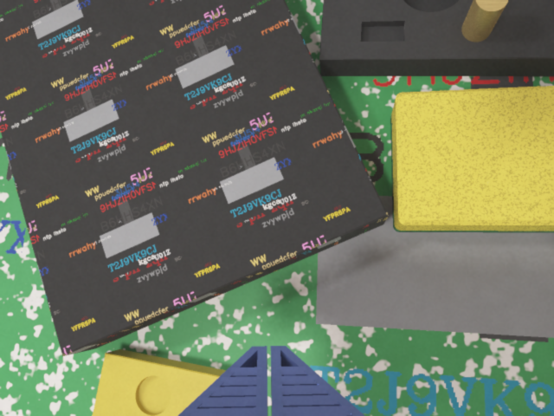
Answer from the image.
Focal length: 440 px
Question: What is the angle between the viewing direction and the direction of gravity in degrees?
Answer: 14

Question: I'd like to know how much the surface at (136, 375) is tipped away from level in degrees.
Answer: 0

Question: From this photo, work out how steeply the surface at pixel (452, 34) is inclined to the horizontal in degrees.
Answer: 0

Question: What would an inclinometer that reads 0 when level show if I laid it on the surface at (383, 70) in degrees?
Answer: 90

